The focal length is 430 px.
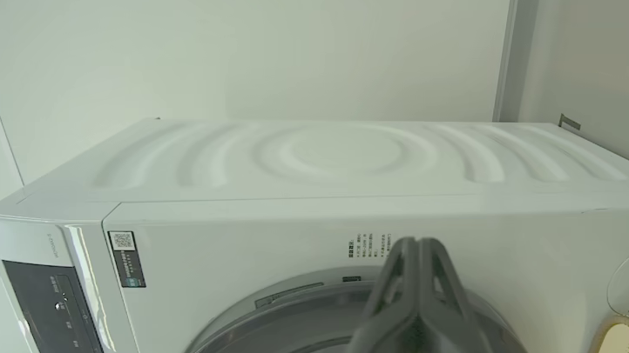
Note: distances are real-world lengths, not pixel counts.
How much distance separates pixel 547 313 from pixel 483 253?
0.406 ft

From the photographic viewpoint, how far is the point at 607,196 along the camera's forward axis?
15.82 inches

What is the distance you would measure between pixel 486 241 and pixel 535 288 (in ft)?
0.296

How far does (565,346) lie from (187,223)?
44.3cm

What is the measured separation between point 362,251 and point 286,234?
7.4 centimetres

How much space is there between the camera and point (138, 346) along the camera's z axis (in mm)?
464

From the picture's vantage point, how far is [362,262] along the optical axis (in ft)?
1.355

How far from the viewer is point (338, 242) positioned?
0.413 metres

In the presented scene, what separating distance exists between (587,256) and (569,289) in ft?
0.145

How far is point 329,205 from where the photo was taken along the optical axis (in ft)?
1.381

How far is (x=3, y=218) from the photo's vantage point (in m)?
0.425

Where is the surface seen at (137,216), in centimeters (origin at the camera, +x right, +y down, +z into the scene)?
(-15.7, 3.7, 42.3)

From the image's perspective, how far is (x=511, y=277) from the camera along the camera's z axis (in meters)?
0.418

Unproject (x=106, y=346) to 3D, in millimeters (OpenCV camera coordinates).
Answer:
(-208, 174, 467)

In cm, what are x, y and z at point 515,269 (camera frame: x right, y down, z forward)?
(20.7, 9.7, 41.5)

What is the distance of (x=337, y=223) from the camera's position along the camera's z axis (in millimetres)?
407

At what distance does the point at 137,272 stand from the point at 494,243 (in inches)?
13.52

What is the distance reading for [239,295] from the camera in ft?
1.430
